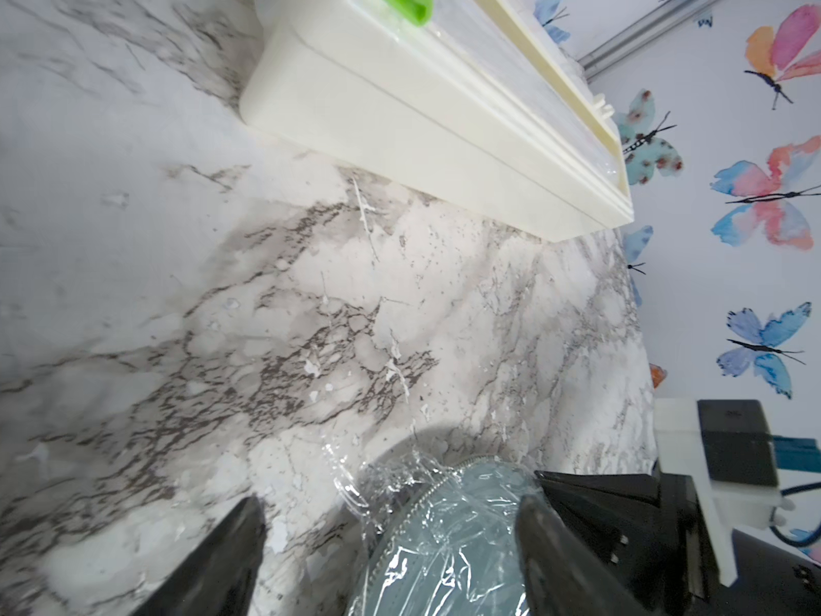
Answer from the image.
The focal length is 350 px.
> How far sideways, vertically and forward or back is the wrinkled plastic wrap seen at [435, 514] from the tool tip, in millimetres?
right: 28 mm, down: 83 mm, forward: 56 mm
